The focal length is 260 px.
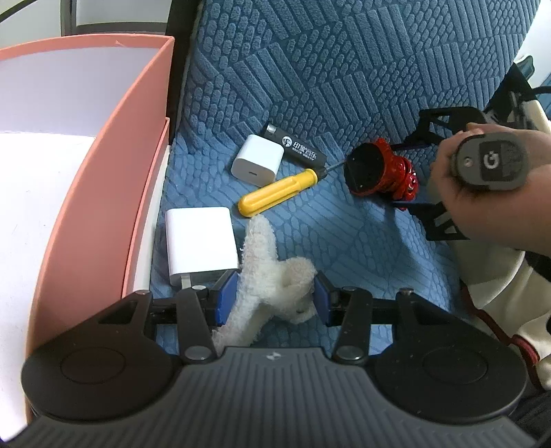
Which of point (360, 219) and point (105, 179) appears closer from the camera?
point (105, 179)

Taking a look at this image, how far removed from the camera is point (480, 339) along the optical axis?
53 millimetres

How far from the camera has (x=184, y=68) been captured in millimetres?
200

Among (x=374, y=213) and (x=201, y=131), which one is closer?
(x=201, y=131)

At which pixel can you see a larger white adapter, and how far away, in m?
[200,245], 0.180 m

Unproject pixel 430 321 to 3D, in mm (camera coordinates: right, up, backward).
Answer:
(54, -37, -74)

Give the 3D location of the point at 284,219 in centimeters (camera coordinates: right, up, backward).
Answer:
(0.7, -0.2, -25.4)

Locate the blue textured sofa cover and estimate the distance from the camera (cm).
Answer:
(344, 69), 22.4 cm

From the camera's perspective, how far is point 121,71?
171 millimetres

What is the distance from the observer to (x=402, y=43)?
20.1 centimetres

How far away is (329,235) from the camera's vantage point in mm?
261

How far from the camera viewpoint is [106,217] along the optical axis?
106 mm

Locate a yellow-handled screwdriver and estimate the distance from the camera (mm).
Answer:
(279, 193), 251 mm

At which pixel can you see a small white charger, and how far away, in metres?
(258, 160), 0.248 metres

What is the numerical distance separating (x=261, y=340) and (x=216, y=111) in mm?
213

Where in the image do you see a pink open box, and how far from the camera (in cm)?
(114, 165), 10.8 cm

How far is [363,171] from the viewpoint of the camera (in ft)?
0.971

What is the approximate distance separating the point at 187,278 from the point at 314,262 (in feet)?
0.384

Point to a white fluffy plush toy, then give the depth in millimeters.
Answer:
(272, 272), 154 millimeters

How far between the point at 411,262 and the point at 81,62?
411 mm

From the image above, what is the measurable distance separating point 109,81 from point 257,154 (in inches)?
6.57

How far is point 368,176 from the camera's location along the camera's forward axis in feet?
0.949

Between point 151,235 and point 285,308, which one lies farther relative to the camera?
point 151,235
